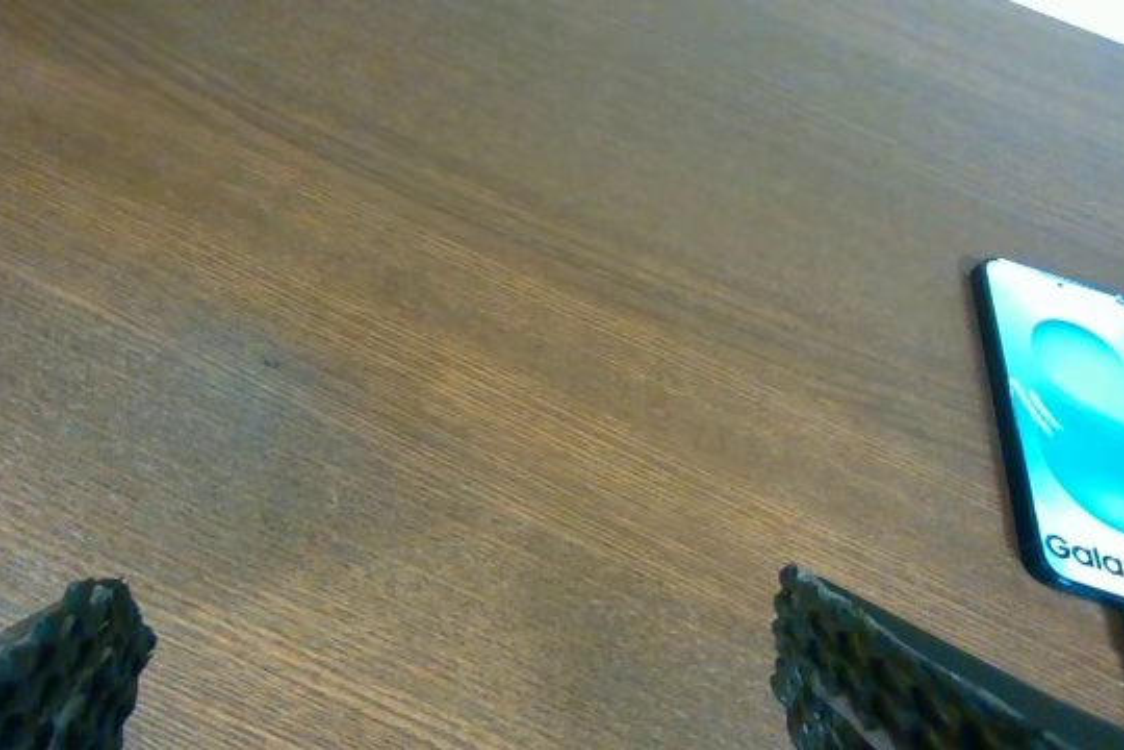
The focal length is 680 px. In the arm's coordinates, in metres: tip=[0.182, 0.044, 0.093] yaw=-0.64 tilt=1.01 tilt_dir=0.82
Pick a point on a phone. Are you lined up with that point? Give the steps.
Phone: at (1054, 321)
Where the gripper would land if it went straight down: (396, 695)
Error right in the image ≈ 0.279 m
Error up in the image ≈ 0.154 m
Image right, in the arm's axes = (cos(yaw), sin(yaw)) = (cos(-0.64), sin(-0.64)) = (0.802, -0.597)
Image up, in the arm's axes = (-sin(yaw), cos(yaw)) = (0.597, 0.802)
Move = error right × image right + error up × image up = 0.279 × (0.802, -0.597) + 0.154 × (0.597, 0.802) = (0.316, -0.043) m
Target = tip + move = (0.182, 0.044) + (0.316, -0.043) = (0.498, 0.001) m
Length of the move = √(0.316² + (-0.043)²) = 0.319 m
Lined up (within 0.02 m)? 0.319 ≥ 0.02, so no
